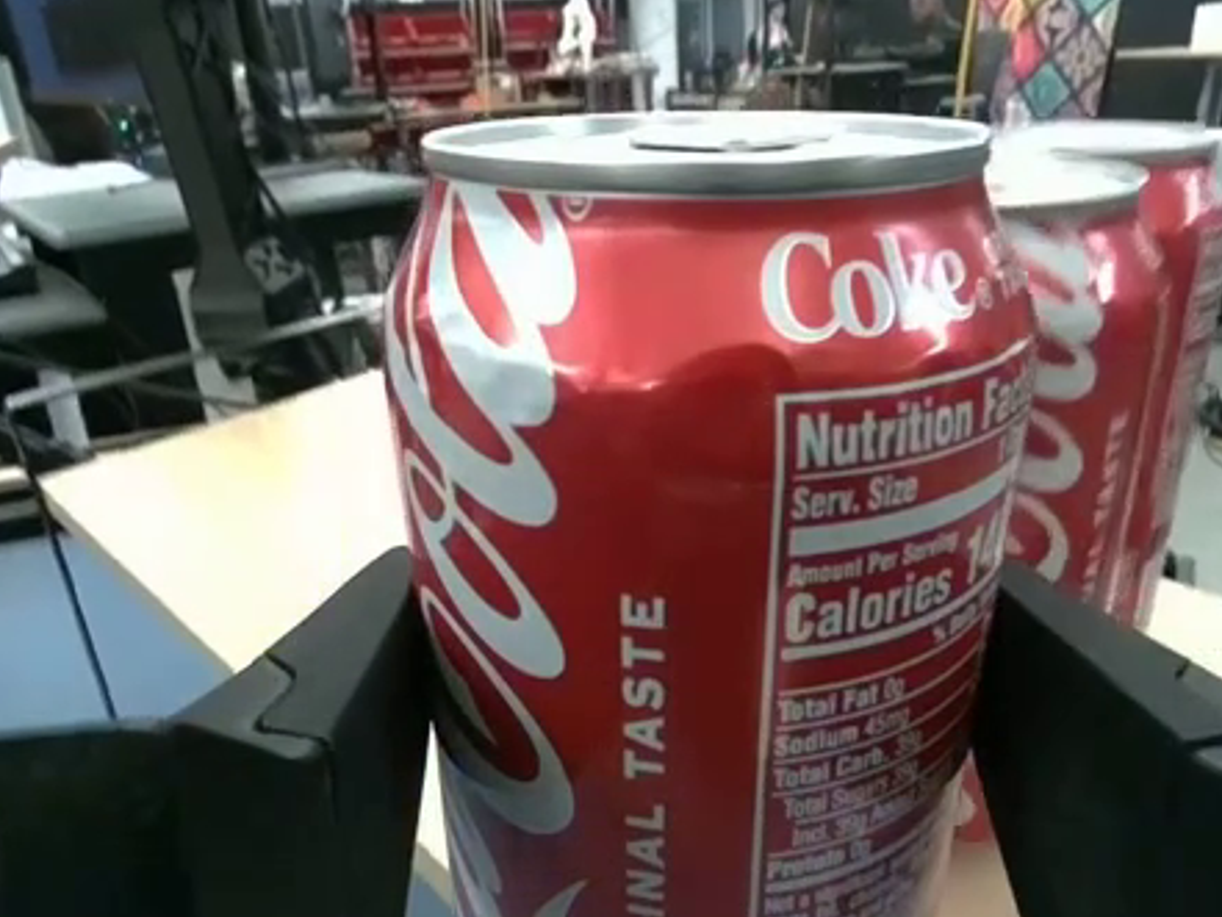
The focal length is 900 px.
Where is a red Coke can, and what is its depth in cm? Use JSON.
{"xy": [688, 466], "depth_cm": 6.4}
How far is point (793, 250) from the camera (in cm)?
6.4
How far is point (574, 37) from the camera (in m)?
5.182
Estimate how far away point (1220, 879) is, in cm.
6.1
